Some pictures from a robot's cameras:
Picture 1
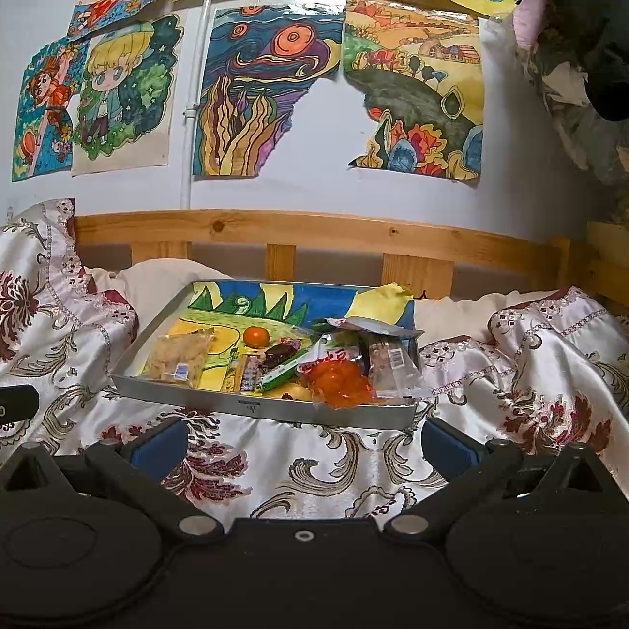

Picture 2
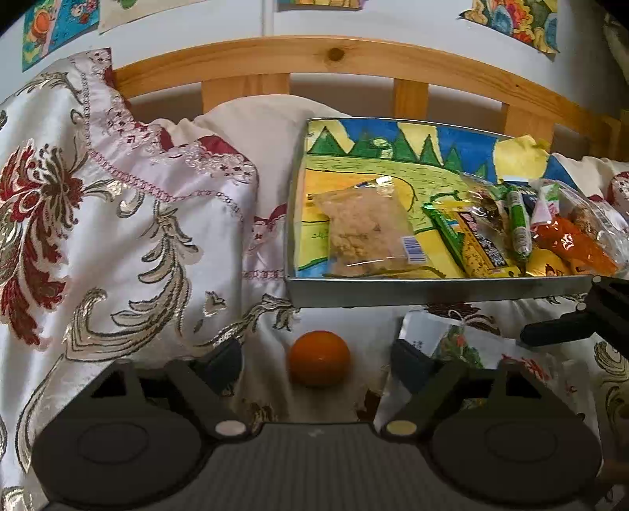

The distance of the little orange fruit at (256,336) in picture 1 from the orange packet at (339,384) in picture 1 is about 5.9 inches.
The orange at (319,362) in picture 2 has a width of 1.4 inches.
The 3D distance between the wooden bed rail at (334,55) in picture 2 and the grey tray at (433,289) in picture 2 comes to 12.3 inches.
